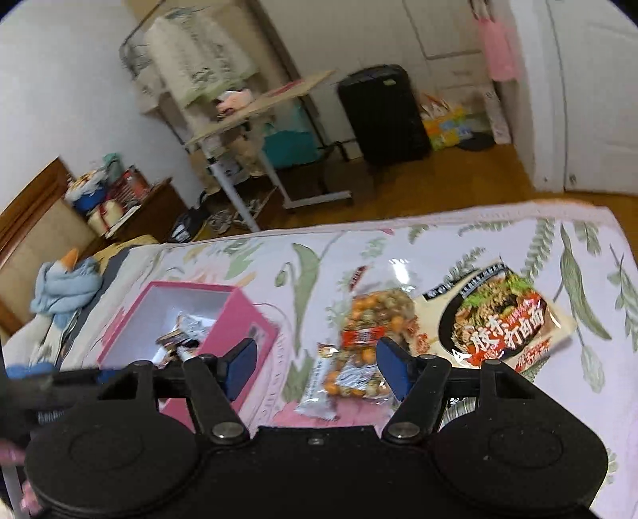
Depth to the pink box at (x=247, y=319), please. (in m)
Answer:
It's about 0.394 m away.
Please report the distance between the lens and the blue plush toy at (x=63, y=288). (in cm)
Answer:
Somewhere near 87.9 cm.
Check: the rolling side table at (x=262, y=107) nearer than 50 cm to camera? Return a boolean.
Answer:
False
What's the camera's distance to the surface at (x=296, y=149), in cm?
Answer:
I'd estimate 154.3 cm.
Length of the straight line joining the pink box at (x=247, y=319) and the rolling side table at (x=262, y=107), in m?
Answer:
Around 0.774 m, point to point.
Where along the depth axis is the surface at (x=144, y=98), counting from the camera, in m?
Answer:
The surface at (x=144, y=98) sits about 1.459 m away.
